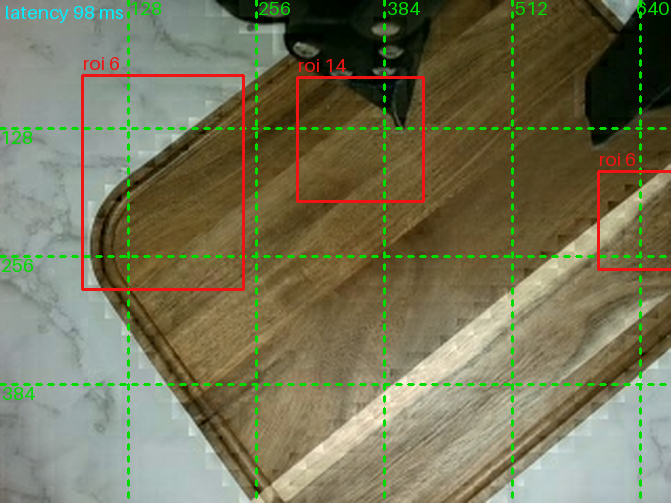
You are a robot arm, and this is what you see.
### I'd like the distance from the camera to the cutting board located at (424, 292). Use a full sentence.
In camera coordinates, the cutting board located at (424, 292) has a depth of 42.9 cm.

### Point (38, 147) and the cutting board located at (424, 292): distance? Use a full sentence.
The real-world distance between point (38, 147) and the cutting board located at (424, 292) is approximately 29.8 cm.

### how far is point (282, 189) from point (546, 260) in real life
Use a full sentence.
Going straight from point (546, 260) to point (282, 189) covers 18.7 cm.

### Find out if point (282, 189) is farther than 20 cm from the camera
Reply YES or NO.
YES

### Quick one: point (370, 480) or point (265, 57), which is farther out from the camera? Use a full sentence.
When point (265, 57) and point (370, 480) are compared by camera distance, the farther is point (265, 57).

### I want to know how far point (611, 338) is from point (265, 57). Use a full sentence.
Point (611, 338) and point (265, 57) are 31.1 cm apart.

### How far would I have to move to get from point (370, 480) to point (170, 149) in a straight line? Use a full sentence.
As the crow flies, point (370, 480) to point (170, 149) is 26.6 cm.

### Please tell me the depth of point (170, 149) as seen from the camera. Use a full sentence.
The distance from the camera to point (170, 149) comes out to 47.1 cm.

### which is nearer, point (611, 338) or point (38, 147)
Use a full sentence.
In the depth comparison of point (611, 338) and point (38, 147), the closer one is point (611, 338).

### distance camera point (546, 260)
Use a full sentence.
The z-distance from the camera to point (546, 260) is 42.4 cm.

